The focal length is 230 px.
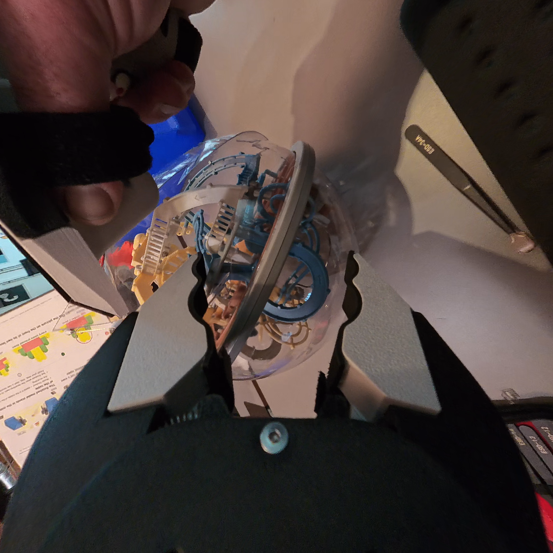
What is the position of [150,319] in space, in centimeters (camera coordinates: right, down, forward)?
(-4.6, 1.6, 8.4)

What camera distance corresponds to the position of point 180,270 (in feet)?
0.365

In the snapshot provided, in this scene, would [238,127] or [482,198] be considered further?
[238,127]

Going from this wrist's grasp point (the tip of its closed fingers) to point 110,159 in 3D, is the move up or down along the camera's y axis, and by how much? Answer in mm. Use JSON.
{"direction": "up", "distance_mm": 26}

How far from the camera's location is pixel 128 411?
0.190 feet

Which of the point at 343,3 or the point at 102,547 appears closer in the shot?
the point at 102,547

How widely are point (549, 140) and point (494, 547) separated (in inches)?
7.46

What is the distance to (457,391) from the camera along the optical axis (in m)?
0.062

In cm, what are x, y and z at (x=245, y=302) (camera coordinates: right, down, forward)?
(-1.5, 1.3, 11.5)

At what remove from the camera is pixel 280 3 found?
205mm

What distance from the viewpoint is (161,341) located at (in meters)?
0.076

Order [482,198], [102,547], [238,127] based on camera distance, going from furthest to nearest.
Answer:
1. [238,127]
2. [482,198]
3. [102,547]

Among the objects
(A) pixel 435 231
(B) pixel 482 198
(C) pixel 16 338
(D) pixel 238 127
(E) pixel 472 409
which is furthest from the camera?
(C) pixel 16 338

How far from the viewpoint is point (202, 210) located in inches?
5.44

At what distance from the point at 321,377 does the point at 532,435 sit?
8.60 inches

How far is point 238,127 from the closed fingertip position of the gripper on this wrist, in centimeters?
21.9

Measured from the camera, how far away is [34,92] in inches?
2.66

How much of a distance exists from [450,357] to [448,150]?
171 mm

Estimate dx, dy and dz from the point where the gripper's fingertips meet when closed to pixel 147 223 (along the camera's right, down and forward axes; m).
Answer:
(-0.088, -0.021, 0.006)

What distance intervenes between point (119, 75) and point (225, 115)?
0.743 ft

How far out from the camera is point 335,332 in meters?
0.308

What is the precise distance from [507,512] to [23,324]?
0.592 meters

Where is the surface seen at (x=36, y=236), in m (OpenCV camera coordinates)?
(-0.082, -0.014, 0.080)

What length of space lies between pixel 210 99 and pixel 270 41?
10.6cm

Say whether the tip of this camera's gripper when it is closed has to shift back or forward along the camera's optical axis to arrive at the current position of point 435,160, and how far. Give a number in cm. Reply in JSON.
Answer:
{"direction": "forward", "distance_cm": 2.5}

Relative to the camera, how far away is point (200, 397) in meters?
0.070

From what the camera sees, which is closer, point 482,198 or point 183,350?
point 183,350
